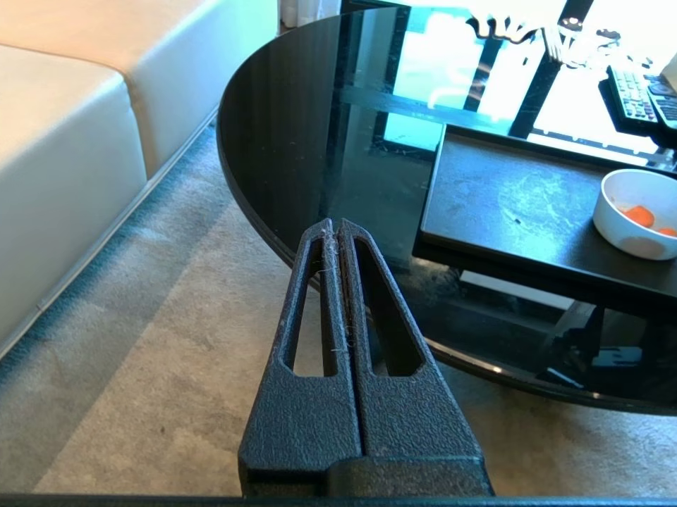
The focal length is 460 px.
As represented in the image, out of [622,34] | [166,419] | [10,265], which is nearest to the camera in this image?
[10,265]

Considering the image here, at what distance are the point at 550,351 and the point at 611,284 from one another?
0.11 meters

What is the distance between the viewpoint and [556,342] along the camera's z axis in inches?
18.30

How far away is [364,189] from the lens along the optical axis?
0.59 m

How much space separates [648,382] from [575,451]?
0.47 m

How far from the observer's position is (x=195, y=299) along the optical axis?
38.49 inches

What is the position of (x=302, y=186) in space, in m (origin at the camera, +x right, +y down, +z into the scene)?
(-0.047, -0.085, 0.585)

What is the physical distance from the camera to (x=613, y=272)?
0.53 m

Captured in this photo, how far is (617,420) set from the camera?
89.4 cm

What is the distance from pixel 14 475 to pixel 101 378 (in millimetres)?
201

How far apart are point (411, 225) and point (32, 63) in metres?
0.76

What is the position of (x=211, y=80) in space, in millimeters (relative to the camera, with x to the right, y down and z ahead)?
(-332, -451, 1176)

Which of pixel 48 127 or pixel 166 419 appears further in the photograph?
pixel 166 419

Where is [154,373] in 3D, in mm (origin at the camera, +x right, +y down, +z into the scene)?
(-352, 231, 849)

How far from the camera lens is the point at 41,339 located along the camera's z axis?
2.852 feet

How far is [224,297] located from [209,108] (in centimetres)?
54.3

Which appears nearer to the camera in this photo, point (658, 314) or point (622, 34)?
point (658, 314)

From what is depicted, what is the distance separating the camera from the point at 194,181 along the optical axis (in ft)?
4.07

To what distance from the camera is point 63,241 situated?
2.545 ft

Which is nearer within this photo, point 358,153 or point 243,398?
point 358,153

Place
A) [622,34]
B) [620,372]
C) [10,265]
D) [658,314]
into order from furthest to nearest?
[622,34]
[10,265]
[658,314]
[620,372]

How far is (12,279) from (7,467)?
1.037 ft

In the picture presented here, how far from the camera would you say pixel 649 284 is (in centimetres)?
52.5
